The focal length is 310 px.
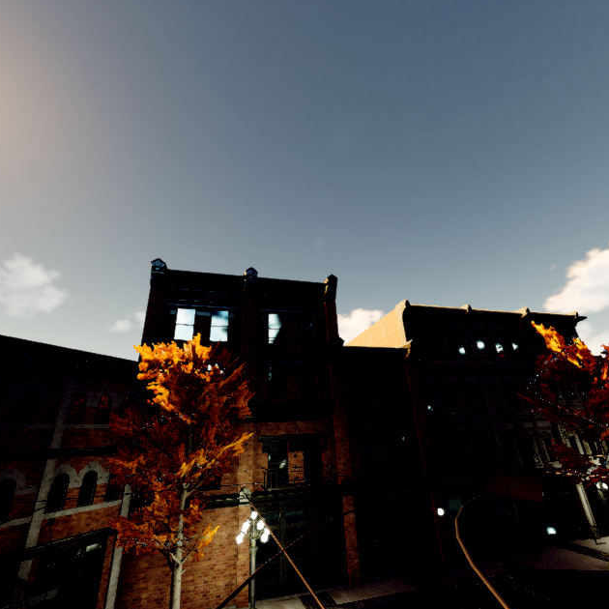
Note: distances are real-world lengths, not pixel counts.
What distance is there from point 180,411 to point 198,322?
248 inches

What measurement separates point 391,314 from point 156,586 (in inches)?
752

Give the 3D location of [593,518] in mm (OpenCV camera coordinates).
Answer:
(17285, 12899, 18511)

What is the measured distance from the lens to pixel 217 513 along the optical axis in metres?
13.6

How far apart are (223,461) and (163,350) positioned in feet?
16.9

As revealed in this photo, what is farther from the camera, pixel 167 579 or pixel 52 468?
pixel 167 579

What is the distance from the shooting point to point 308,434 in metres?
15.8

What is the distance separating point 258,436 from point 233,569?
5.25 m

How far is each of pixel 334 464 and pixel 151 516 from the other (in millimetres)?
7809

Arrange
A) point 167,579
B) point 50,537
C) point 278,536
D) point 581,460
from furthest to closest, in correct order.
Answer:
point 581,460 → point 278,536 → point 167,579 → point 50,537

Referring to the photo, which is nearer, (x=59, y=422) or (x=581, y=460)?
(x=59, y=422)

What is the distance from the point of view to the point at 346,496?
1504 centimetres

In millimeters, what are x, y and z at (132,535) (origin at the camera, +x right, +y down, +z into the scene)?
(-5495, 7421, 9797)

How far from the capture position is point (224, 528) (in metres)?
13.4

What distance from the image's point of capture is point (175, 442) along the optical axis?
41.3ft

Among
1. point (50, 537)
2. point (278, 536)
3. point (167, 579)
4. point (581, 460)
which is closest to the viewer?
point (50, 537)

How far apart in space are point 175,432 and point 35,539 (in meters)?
5.01

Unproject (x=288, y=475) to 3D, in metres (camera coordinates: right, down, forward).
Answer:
(-0.71, 7.69, 13.76)

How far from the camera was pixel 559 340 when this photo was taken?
686 inches

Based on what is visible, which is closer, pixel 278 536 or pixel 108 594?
pixel 108 594

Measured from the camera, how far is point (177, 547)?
9918mm

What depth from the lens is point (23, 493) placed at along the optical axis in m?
9.86

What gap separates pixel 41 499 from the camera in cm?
1008
